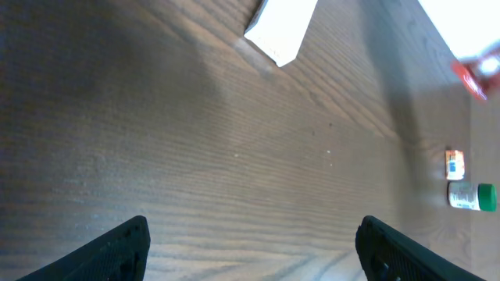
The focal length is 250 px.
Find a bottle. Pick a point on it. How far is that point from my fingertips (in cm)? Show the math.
Where the fingertips would meet: at (249, 230), depth ≈ 9.5 cm
Bottle: at (469, 196), depth ≈ 61.2 cm
Forward = object depth - fingertip depth = 61.2 - 9.5 = 51.7 cm
Right of the fingertips ≈ 53.2 cm
Down from the fingertips ≈ 10.2 cm
Distance = √(forward² + right² + down²) = √(51.7² + 53.2² + 10.2²) = 74.9 cm
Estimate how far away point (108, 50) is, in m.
0.17
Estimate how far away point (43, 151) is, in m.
0.15
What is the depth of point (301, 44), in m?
0.30
